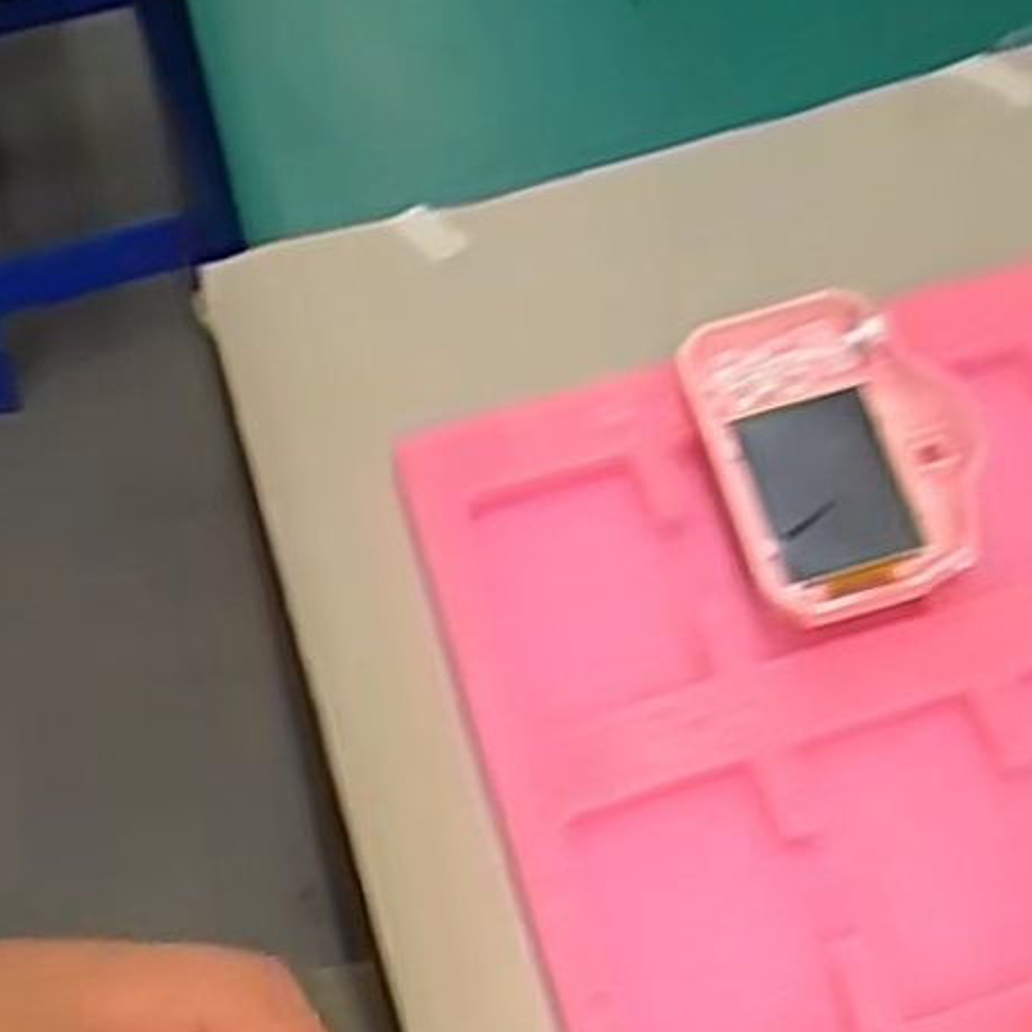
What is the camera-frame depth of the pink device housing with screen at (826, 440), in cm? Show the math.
Opposite edges: (788, 301), (898, 609)
Actual size parallel to the image plane ≈ 7.9 cm
Apparent size = √((898 − 788)² + (609 − 301)²) = 327 px
Focal length ≈ 1550 px
Depth = focal length × actual size ÷ apparent size = 1550 × 7.9 ÷ 327 = 37.4 cm
